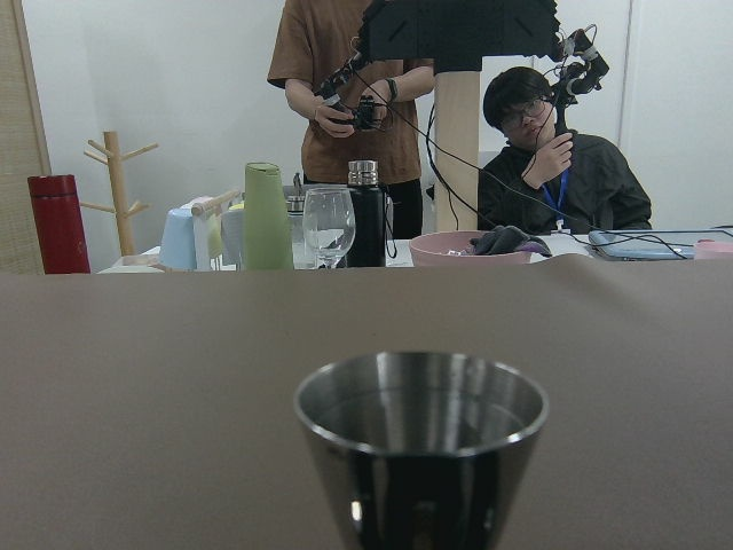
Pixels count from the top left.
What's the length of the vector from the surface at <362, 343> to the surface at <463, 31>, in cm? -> 95.2 cm
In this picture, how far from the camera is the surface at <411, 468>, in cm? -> I'd estimate 16.3 cm.
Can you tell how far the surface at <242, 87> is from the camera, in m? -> It's roughly 2.412 m from the lens.
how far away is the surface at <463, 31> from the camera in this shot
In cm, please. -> The depth is 116.2 cm.
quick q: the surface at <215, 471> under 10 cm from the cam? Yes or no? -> no
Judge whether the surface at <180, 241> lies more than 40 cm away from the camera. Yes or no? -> yes
